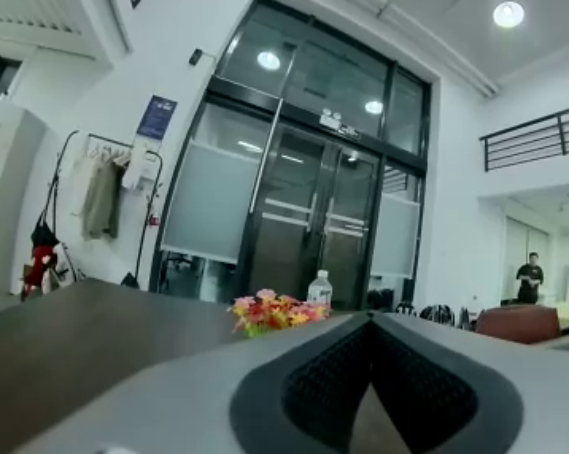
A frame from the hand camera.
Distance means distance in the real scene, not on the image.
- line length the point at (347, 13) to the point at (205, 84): 8 feet
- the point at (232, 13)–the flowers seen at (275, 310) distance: 12 feet
